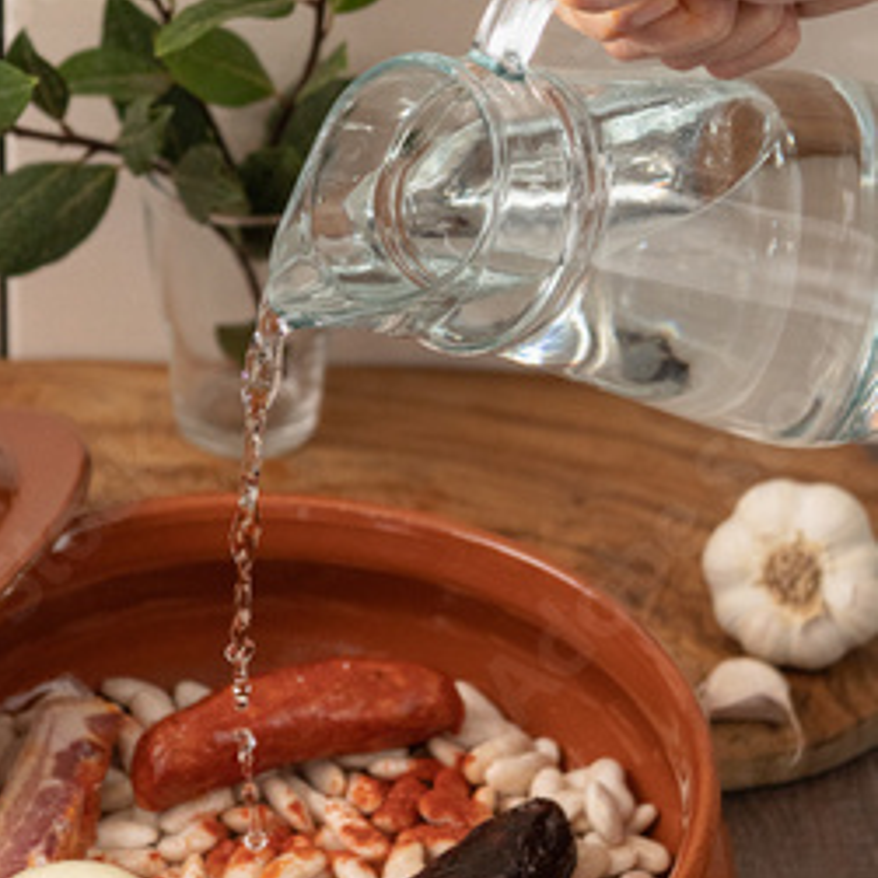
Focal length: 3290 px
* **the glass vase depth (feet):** 4.5
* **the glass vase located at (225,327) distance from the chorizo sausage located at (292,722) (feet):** 0.9
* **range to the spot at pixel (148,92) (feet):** 4.3
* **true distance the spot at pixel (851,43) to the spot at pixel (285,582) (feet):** 1.3
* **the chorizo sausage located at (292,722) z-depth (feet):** 3.8
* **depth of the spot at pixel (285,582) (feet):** 4.0
